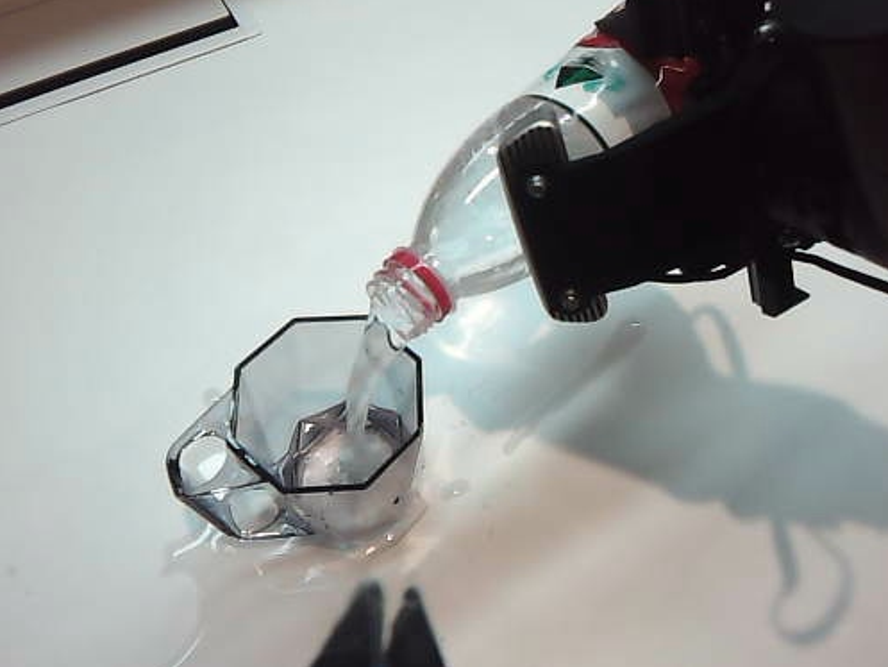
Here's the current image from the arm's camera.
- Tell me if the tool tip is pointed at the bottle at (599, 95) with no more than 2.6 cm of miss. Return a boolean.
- False
